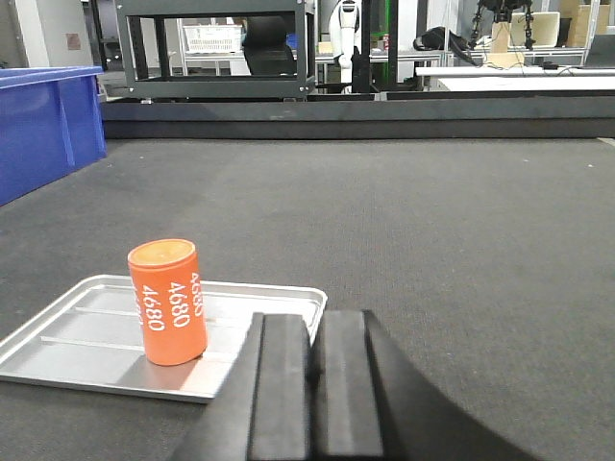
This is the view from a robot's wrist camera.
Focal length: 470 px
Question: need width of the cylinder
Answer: Probably around 42 mm.

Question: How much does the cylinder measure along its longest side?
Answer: Roughly 90 mm.

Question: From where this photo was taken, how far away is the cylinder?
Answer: Maybe 323 mm.

